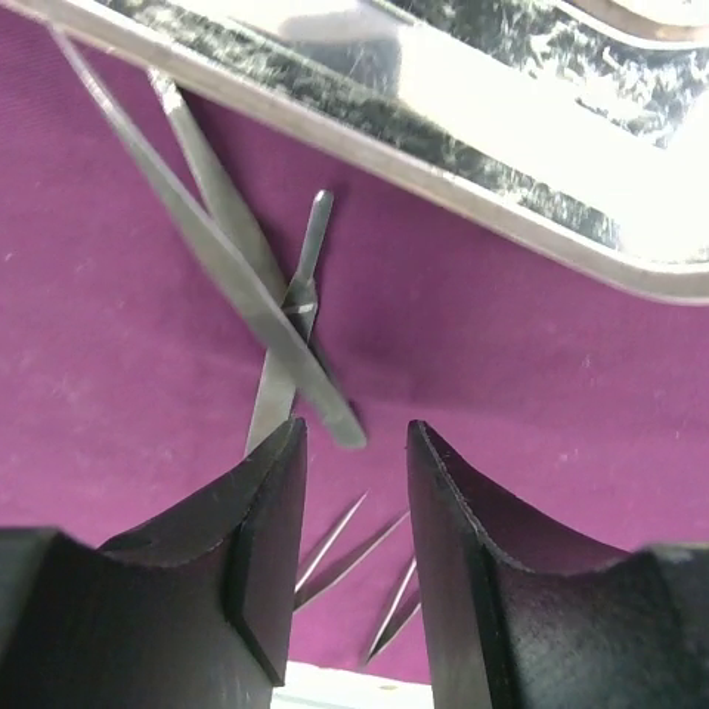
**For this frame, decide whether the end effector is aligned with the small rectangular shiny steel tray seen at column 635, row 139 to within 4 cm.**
No

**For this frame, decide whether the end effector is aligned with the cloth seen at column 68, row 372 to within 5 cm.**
No

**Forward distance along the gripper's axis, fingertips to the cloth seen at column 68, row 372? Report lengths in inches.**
0.9

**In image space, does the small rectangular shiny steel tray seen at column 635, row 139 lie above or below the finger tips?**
Above

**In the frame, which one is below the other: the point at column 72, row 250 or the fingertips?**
The fingertips

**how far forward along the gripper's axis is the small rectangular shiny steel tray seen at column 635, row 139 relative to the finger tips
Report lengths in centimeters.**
2.0

